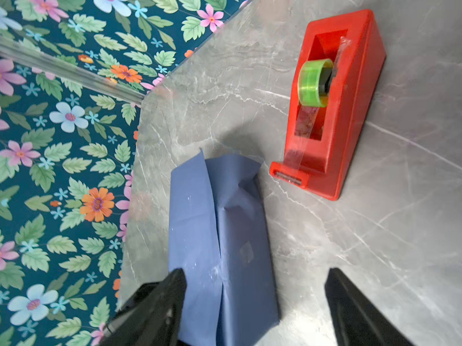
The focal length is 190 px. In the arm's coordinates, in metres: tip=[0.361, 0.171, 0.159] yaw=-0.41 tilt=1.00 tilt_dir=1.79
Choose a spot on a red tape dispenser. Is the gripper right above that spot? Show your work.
Red tape dispenser: at (342, 56)
Going straight down, the gripper lands at: (349, 250)
Offset right in the picture: about 0.039 m (as if seen from straight overhead; perspective puts the point's pixel left of the landing spot)
Offset up in the picture: about 0.147 m
Picture right, in the arm's axes = (cos(yaw), sin(yaw)) = (cos(-0.41), sin(-0.41)) = (0.917, -0.399)
Picture up, in the arm's axes = (-sin(yaw), cos(yaw)) = (0.399, 0.917)
Move = offset right * picture right + offset up * picture up = 0.039 * (0.917, -0.399) + 0.147 * (0.399, 0.917) = (0.094, 0.119) m
New position = tip + move = (0.361, 0.171) + (0.094, 0.119) = (0.455, 0.290) m
Distance to move = sqrt(0.094^2 + 0.119^2) = 0.152 m
Lined up (within 0.02 m)? 0.152 >= 0.02, so no
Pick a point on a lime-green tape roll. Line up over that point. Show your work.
Lime-green tape roll: at (311, 97)
Going straight down, the gripper lands at: (349, 250)
Offset right in the picture: about 0.009 m (as if seen from straight overhead; perspective puts the point's pixel left of the landing spot)
Offset up in the picture: about 0.124 m
Picture right, in the arm's axes = (cos(yaw), sin(yaw)) = (cos(-0.41), sin(-0.41)) = (0.917, -0.399)
Picture up, in the arm's axes = (-sin(yaw), cos(yaw)) = (0.399, 0.917)
Move = offset right * picture right + offset up * picture up = 0.009 * (0.917, -0.399) + 0.124 * (0.399, 0.917) = (0.058, 0.110) m
New position = tip + move = (0.361, 0.171) + (0.058, 0.110) = (0.419, 0.281) m
Distance to move = sqrt(0.058^2 + 0.110^2) = 0.124 m
Lined up already (within 0.02 m)? 0.124 >= 0.02, so no
